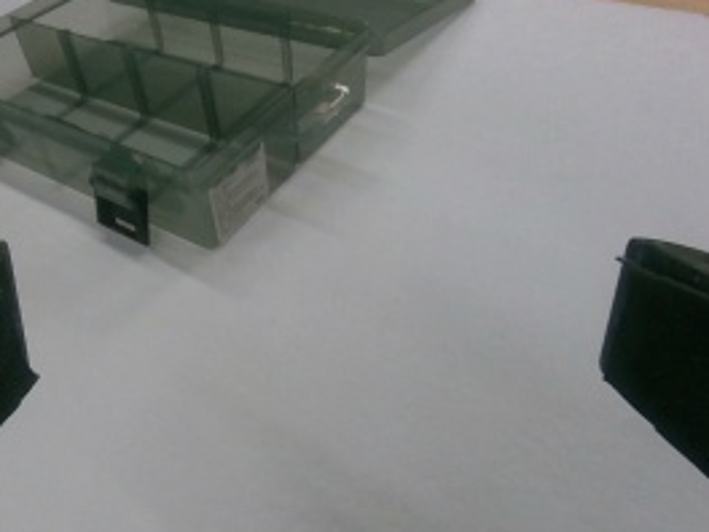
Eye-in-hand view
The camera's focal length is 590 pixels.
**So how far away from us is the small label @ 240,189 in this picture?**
~22.8 centimetres

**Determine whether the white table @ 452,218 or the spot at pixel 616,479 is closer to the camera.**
the spot at pixel 616,479

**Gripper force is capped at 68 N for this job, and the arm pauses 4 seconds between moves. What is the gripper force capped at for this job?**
The gripper force is capped at 68 N.

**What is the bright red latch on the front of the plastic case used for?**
The latch is black, not red; it's for fastening the lid.

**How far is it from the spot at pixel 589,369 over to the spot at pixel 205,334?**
~12.6 centimetres

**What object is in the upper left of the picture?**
A see-through divided storage box

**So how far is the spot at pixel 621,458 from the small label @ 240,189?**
~15.5 centimetres

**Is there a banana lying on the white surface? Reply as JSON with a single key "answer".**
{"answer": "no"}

